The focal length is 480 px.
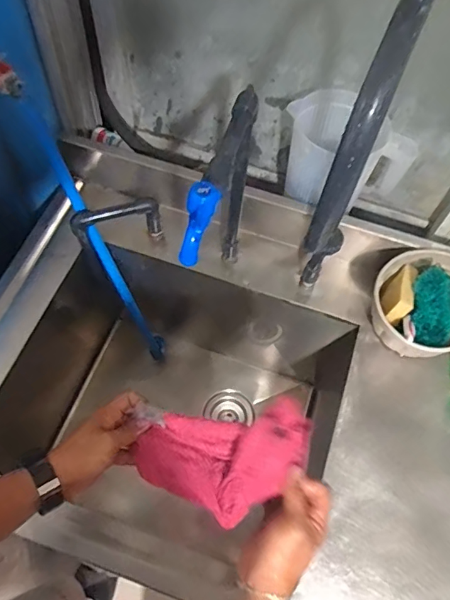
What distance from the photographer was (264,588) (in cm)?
46.0

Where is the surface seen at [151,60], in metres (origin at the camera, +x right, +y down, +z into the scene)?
(-0.125, -0.410, 0.823)

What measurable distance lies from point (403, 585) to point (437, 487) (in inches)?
5.83

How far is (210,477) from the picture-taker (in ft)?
1.784

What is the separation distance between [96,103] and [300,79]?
418mm

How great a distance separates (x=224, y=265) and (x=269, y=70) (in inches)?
12.97

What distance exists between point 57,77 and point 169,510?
888mm

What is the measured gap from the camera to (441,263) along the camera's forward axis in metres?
0.773

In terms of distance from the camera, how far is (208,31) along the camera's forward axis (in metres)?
0.747

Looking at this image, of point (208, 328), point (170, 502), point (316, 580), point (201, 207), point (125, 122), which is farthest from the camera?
point (208, 328)

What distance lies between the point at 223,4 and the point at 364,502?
0.759 meters

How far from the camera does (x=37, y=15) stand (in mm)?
764

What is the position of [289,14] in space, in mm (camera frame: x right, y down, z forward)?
(91, -405, 682)

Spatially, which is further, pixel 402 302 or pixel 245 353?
pixel 245 353

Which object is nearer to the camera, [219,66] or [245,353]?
[219,66]

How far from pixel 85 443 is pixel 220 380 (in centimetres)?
67.2

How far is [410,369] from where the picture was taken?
0.809m

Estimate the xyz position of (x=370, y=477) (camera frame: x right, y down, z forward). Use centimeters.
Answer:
(21.8, 26.5, 72.2)

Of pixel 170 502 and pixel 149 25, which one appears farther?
pixel 170 502

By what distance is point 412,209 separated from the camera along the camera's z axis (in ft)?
2.908

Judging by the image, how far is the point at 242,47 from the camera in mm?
744

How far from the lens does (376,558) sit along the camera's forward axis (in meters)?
0.668

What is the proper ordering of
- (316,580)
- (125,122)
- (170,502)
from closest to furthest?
(316,580)
(125,122)
(170,502)
